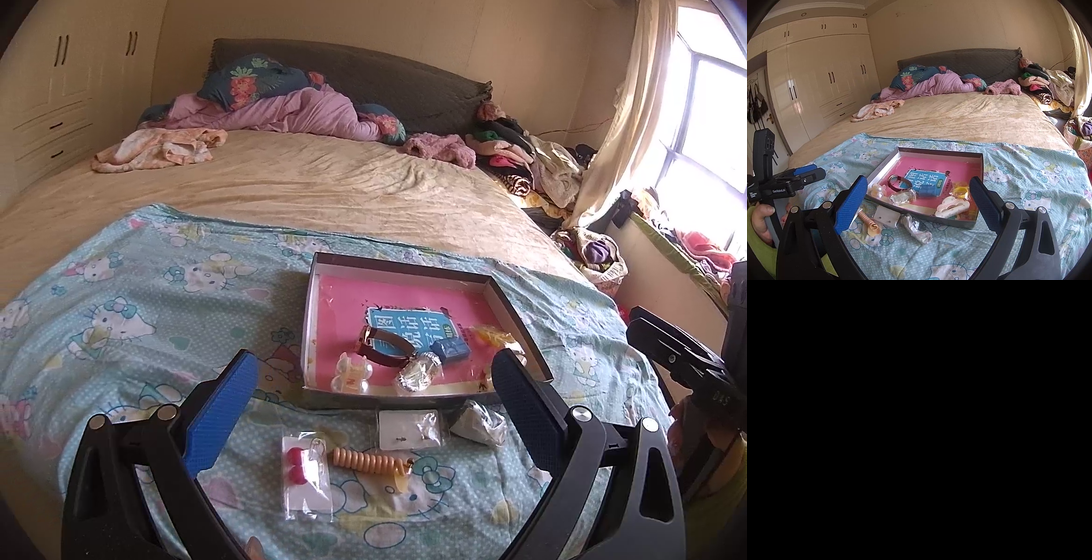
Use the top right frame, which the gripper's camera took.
> Tell me how far it is between the bag @ (961, 190) and pixel (955, 236). Answer in inches. Answer in JSON.
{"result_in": 4.0}
> Along the viewing direction, how far away is the bag @ (961, 190) (inches)? Answer in JSON.
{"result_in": 10.5}
> Measure the straight-line distance from pixel (890, 150) to pixel (908, 123). Answer in inches. Answer in JSON.
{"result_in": 12.1}
